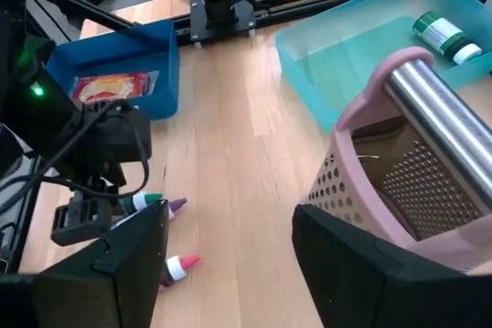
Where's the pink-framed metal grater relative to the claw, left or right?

right

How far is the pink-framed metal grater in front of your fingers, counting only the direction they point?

17.9 centimeters

